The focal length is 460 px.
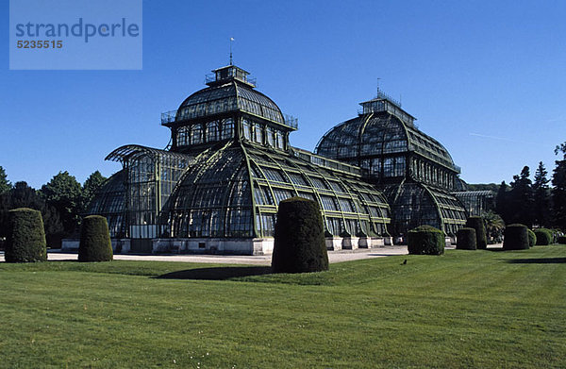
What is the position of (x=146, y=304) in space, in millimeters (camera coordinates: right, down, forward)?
(-4914, 4318, 16656)

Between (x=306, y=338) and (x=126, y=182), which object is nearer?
(x=306, y=338)

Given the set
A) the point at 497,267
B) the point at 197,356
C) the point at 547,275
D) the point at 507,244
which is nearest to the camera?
the point at 197,356

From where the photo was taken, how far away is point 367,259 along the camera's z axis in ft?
115

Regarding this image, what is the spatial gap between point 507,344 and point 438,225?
61.6 m

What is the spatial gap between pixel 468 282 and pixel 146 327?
16738mm

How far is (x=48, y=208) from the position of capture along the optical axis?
74375 mm

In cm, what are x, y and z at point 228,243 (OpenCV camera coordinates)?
(-527, 577, 4488)

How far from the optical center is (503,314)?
1475cm

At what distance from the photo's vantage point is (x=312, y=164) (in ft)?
218

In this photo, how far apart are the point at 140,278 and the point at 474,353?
62.7ft

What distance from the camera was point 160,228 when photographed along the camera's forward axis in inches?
1980

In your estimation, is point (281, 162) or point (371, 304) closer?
point (371, 304)

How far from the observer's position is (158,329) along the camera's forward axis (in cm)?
1276

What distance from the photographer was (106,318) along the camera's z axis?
562 inches

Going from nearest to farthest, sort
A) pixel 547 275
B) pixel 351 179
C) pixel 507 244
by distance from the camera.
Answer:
1. pixel 547 275
2. pixel 507 244
3. pixel 351 179

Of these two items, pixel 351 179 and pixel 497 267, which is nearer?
pixel 497 267

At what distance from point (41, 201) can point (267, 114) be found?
128 ft

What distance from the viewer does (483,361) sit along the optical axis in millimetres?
9953

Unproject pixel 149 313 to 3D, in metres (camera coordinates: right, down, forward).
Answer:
(-4.31, 4.18, 14.93)

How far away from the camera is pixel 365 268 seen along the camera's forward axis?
27.9 metres

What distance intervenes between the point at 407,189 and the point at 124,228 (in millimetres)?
45943

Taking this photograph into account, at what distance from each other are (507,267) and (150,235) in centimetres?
3568
